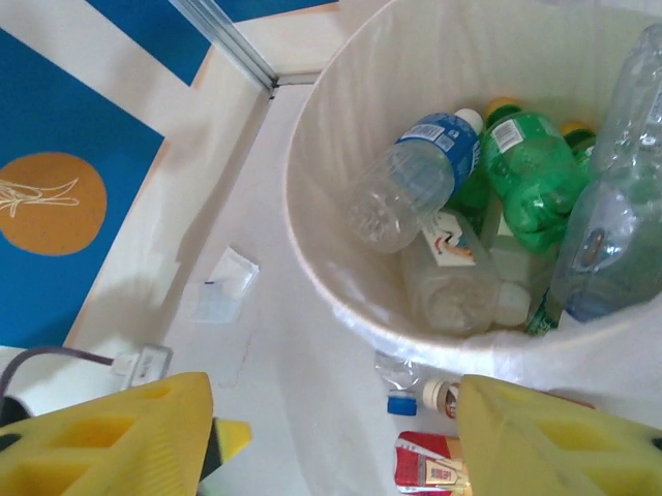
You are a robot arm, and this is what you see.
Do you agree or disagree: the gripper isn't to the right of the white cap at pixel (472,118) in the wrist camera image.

Agree.

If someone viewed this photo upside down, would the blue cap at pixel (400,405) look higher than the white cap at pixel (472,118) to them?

Yes.

